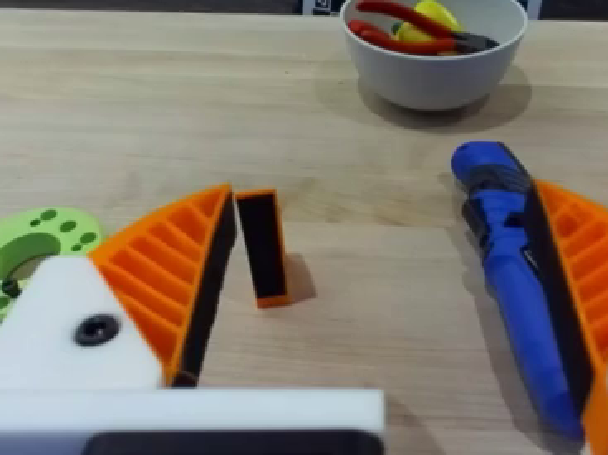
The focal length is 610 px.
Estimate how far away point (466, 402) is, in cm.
30.6
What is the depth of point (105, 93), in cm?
53.4
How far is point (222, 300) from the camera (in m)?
0.357
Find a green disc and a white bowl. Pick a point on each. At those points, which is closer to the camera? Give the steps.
Green disc: at (53, 230), depth ≈ 37.3 cm
White bowl: at (424, 81), depth ≈ 45.0 cm
Comparison: 37.3 < 45.0
Closer to the camera: green disc
